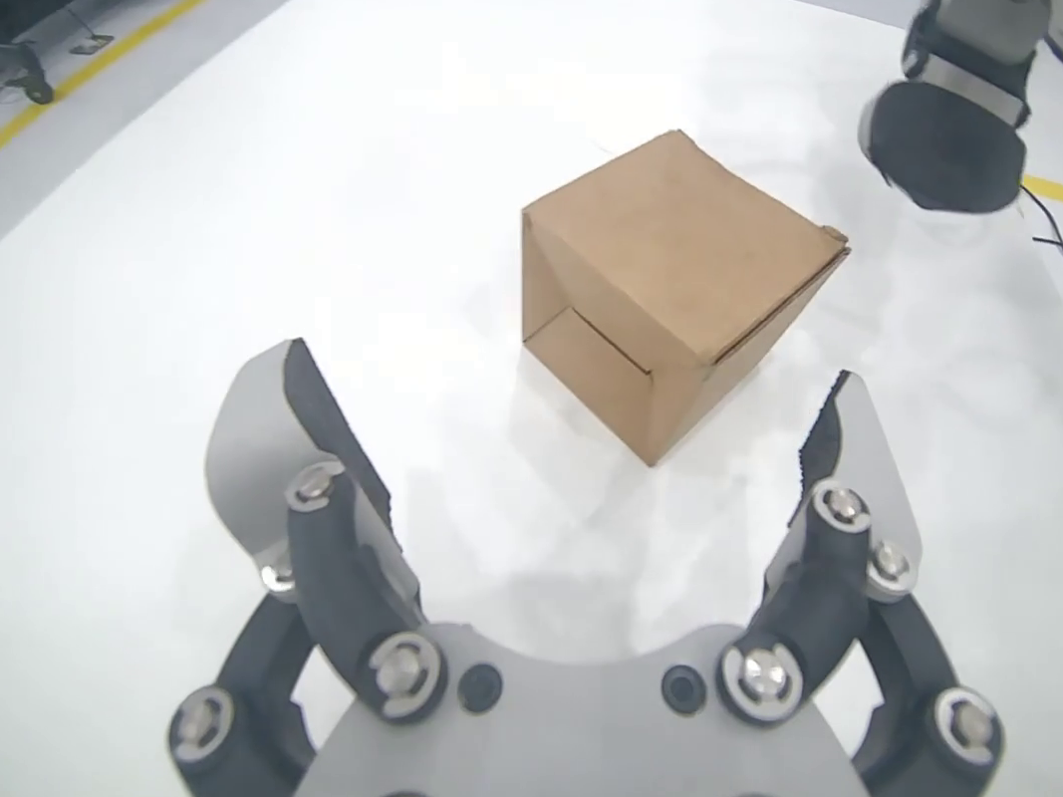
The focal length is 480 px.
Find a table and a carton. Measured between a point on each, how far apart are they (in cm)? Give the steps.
Table: pixel (277, 168), depth ≈ 27.1 cm
Carton: pixel (677, 279), depth ≈ 15.0 cm
Difference across the image ≈ 22.6 cm
Depth difference = 27.1 - 15.0 = 12.1 cm
Straight-line distance = √(difference across the image² + depth difference²) = √(22.6² + 12.1²) = 25.6 cm
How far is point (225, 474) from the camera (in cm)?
7.7
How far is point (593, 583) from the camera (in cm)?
17.0
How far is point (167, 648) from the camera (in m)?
0.142
